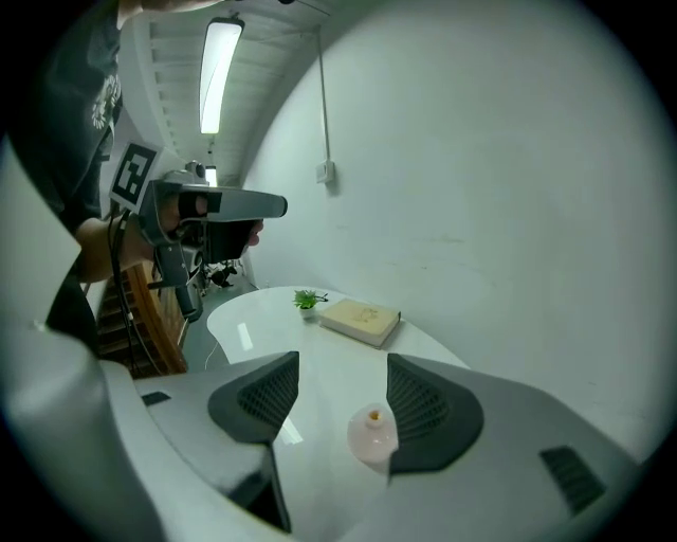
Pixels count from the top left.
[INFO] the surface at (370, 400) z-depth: 25.4 centimetres
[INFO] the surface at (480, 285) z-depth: 32.9 centimetres
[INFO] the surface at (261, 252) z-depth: 204.0 centimetres
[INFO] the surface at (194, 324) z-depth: 188.6 centimetres
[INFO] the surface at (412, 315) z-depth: 51.0 centimetres
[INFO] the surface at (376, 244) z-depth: 57.4 centimetres
